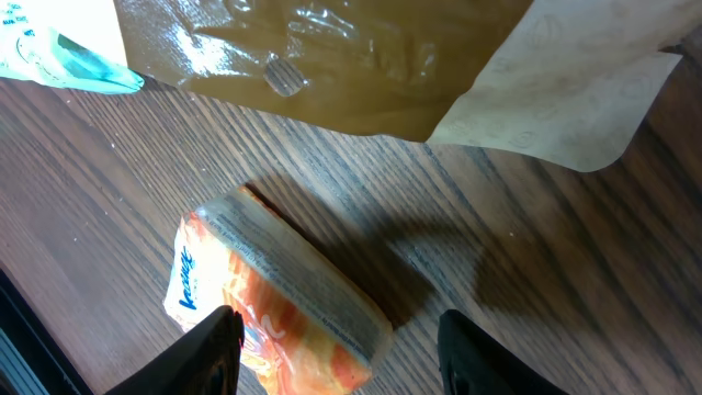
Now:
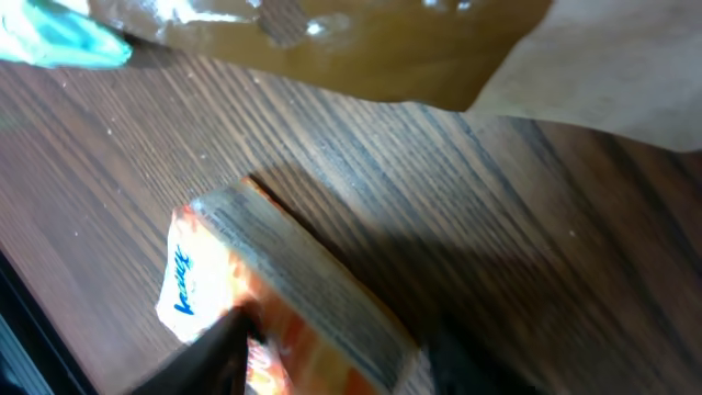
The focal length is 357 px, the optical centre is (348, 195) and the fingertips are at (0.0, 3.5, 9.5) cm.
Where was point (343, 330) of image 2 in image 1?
[328, 314]
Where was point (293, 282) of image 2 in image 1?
[286, 276]
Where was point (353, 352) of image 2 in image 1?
[337, 331]
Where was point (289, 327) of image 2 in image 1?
[282, 313]
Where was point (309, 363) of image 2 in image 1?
[301, 343]
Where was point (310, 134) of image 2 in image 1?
[301, 152]
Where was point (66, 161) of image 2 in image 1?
[67, 171]
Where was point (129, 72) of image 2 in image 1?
[135, 94]
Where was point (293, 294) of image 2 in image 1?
[286, 286]
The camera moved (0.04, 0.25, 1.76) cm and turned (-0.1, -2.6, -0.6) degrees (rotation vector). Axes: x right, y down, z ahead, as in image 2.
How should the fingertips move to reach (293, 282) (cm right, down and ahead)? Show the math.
In image 1: (286, 276)
Lens distortion: small
Without the rotation = (286, 276) rotated by (0.1, 2.6, 0.6) degrees = (302, 274)
Disparity in x = 302 - 293 = 9 px, too small to triangulate
Depth ≈ 8.9 cm
Right of the camera = (x - centre x) · depth / focal length = (293 - 348) · 8.9 / 357 = -1.4 cm
Down from the camera = (y - centre y) · depth / focal length = (282 - 195) · 8.9 / 357 = 2.2 cm
Offset = (right, down, depth) - fingertips = (-1.4, 2.2, 8.9) - (0.0, 3.5, 9.5) = (-1.4, -1.3, -0.6) cm
Between the fingers? maybe
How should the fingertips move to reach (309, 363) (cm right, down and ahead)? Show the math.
In image 1: (301, 343)
Lens distortion: small
Without the rotation = (301, 343) rotated by (0.1, 2.6, 0.6) degrees = (316, 341)
Disparity in y = 341 - 363 = -22 px
Pixels from centre = 341 - 195 = 146 px
Depth = (focal length · move down - pixels from centre · move ahead) / disparity = (357 · 0.25 - 146 · 1.76) / (-22) = (89.25 - 256.96) / (-22) = -167.71 / (-22) = 7.6 cm
Right of the camera = (x - centre x) · depth / focal length = (309 - 348) · 7.6 / 357 = -0.8 cm
Down from the camera = (y - centre y) · depth / focal length = (363 - 195) · 7.6 / 357 = 3.6 cm
Offset = (right, down, depth) - fingertips = (-0.8, 3.6, 7.6) - (0.0, 3.5, 9.5) = (-0.8, 0.1, -1.9) cm
Between the fingers? yes
